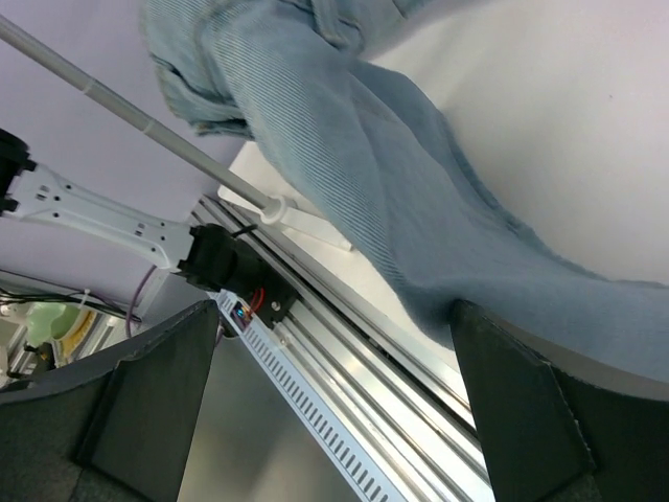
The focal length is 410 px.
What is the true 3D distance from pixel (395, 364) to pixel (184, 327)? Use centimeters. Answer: 38.6 centimetres.
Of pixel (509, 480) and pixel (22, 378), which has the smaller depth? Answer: Pixel (509, 480).
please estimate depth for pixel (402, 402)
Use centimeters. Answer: 44.7 centimetres.
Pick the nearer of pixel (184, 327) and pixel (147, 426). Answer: Pixel (147, 426).
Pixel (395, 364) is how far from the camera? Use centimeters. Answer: 47.2 centimetres.
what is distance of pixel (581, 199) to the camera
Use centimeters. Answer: 40.7 centimetres.
